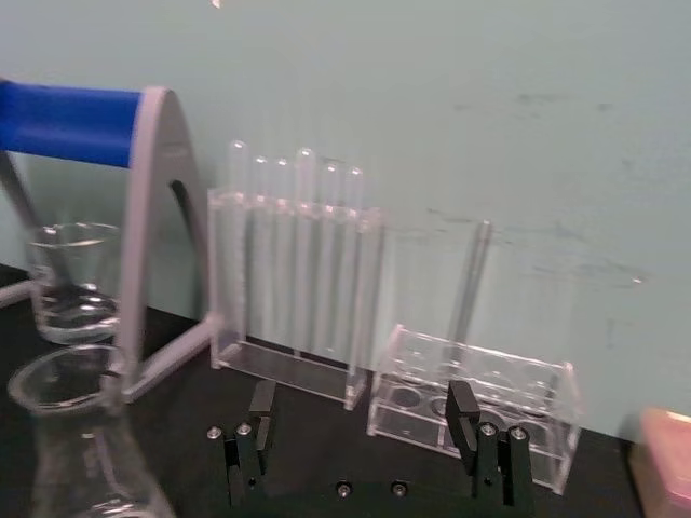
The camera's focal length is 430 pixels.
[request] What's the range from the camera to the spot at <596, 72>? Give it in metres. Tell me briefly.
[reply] Its depth is about 0.313 m.
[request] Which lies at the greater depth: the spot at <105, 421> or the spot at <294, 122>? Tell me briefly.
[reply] The spot at <294, 122>, I'd say.
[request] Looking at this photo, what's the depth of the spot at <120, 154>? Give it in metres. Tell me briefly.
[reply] Estimated at 0.373 m.
